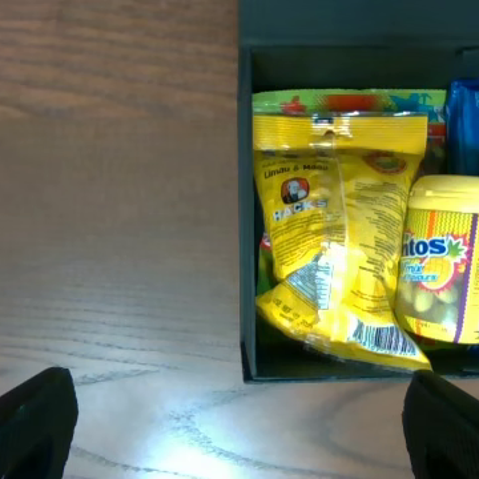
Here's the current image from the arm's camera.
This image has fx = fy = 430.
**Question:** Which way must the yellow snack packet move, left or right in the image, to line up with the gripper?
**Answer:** Left

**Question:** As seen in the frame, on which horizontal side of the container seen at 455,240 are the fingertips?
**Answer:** Left

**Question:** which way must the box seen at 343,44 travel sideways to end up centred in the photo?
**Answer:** Left

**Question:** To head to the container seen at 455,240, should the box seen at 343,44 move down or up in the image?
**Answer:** Down

